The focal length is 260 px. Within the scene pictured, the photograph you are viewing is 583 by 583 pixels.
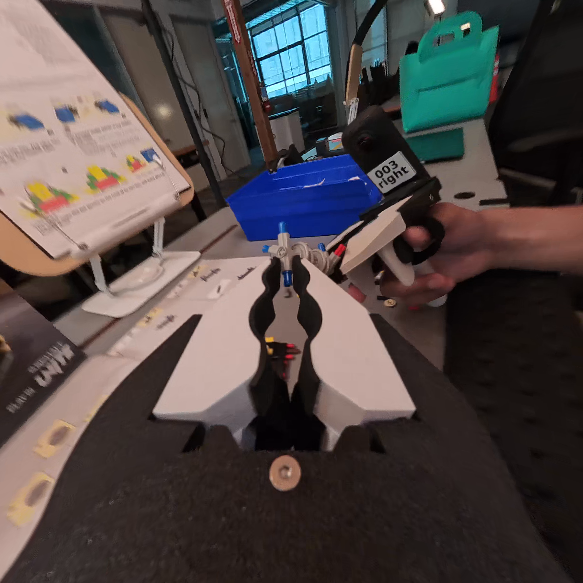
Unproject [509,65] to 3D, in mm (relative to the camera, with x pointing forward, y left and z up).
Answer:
(3813, -3153, 3279)

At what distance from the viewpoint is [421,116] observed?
106.7 centimetres

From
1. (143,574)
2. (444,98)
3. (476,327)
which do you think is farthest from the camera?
(444,98)

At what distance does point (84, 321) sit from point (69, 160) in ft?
0.91

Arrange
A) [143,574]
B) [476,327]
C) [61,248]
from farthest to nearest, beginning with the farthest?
[61,248] > [476,327] > [143,574]

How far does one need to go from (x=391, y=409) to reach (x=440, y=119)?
1.35m

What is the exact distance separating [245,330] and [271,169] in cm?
83.7

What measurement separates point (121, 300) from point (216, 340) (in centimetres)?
52.6

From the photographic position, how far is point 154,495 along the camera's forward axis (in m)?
0.05

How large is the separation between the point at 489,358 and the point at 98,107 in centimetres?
67.4

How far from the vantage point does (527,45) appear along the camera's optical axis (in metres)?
0.96

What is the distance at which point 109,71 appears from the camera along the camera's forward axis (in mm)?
3458

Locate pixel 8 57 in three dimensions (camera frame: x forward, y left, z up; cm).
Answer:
(38.7, 42.4, 34.9)

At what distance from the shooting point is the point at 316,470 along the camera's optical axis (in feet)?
0.17

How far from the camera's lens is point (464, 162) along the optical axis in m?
0.66

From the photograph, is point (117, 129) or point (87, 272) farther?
point (87, 272)

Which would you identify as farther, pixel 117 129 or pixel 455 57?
pixel 455 57

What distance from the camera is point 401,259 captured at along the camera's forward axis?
0.20 m

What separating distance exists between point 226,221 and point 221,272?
0.32 metres

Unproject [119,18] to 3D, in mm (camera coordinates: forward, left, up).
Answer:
(3420, 2274, 3588)

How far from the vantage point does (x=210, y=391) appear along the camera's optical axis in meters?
0.07

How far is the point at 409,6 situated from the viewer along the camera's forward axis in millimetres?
5001

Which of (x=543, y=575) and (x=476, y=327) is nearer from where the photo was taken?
(x=543, y=575)
